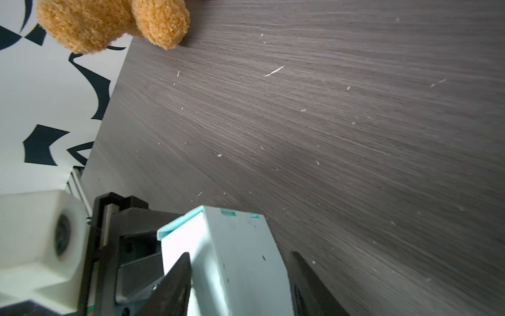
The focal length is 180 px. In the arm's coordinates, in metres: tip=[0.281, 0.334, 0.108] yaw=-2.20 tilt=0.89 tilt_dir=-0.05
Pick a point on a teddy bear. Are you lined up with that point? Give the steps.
Teddy bear: pixel (85, 24)
Going straight down, the gripper lands at: (293, 236)
Gap right in the picture ~ -0.229 m
Gap up in the picture ~ 0.258 m
Picture right, in the arm's axes = (cos(yaw), sin(yaw)) = (cos(-2.20), sin(-2.20)) = (-0.589, -0.808)
Picture up, in the arm's axes = (-sin(yaw), cos(yaw)) = (0.808, -0.589)
Move = gap right * picture right + gap up * picture up = -0.229 * (-0.589, -0.808) + 0.258 * (0.808, -0.589) = (0.343, 0.033) m
New position = tip + move = (0.281, 0.334) + (0.343, 0.033) = (0.624, 0.367) m
Distance to move = sqrt(0.343**2 + 0.033**2) = 0.345 m
Lined up (within 0.02 m)? 0.345 >= 0.02, so no
